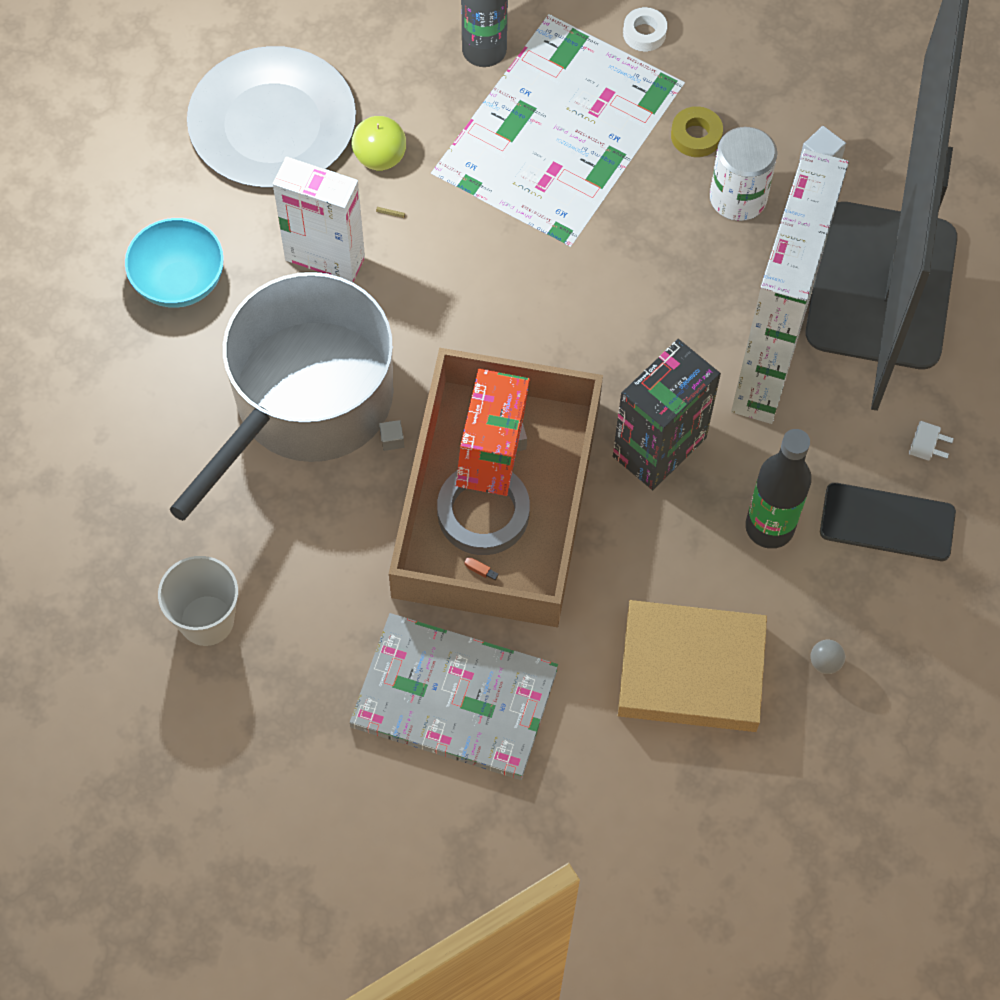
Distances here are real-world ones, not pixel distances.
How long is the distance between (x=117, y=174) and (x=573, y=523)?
0.784 m

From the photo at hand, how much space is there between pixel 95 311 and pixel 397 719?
667 mm

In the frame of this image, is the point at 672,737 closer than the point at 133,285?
Yes

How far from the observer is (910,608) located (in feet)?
8.206

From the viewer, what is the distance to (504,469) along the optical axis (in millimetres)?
2460

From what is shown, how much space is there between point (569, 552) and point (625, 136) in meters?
0.633

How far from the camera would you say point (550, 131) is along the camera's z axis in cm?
277.4

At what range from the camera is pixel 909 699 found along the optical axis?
96.63 inches

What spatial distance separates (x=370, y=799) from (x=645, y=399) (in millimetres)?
551

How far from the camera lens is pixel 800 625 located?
2491 millimetres

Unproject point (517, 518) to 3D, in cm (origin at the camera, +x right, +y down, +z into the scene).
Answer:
(2.1, 2.2, 251.5)

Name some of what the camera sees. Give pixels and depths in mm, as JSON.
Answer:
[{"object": "block", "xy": [391, 435], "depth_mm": 2560}, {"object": "plate", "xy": [270, 113], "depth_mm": 2777}]

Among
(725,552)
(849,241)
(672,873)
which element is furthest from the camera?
(849,241)

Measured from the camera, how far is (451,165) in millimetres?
2751

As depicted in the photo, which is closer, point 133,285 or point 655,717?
point 655,717

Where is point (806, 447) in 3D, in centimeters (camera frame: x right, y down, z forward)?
(33.7, -5.8, 233.0)

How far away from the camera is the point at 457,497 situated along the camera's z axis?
2.552 meters

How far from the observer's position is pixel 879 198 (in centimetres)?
273.6
